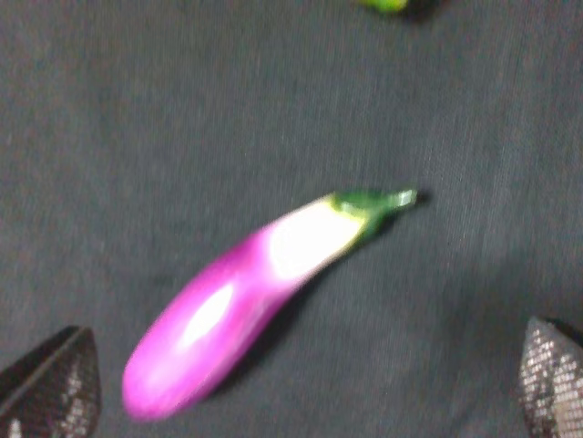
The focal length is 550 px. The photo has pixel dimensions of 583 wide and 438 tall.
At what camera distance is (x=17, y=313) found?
33.7 cm

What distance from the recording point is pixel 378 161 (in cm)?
30.8

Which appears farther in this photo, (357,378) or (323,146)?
(357,378)

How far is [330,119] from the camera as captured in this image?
303mm

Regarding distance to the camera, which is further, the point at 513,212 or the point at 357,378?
the point at 357,378

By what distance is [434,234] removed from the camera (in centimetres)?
31.7

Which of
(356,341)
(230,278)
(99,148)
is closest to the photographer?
(230,278)

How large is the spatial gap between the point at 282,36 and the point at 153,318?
179 mm

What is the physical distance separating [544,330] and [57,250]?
0.288 meters

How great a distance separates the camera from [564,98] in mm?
296

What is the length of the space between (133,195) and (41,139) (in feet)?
0.191

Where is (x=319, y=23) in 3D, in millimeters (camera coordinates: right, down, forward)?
(14, -102, 291)

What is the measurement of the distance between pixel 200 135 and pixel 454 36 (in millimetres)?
144

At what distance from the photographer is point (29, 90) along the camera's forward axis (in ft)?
1.000

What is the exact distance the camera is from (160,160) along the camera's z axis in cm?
31.2

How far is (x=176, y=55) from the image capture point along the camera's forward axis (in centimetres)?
29.8

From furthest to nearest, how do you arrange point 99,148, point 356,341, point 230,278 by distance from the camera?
point 356,341
point 99,148
point 230,278

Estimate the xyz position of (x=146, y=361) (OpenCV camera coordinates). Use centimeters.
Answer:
(-7.9, 7.6, 29.9)

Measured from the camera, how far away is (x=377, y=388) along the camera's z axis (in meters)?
0.342

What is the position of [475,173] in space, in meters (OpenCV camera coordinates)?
(0.101, -0.025, 0.308)

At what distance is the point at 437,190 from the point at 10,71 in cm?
24.2

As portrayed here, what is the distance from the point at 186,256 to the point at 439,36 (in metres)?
0.185

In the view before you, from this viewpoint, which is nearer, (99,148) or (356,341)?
(99,148)
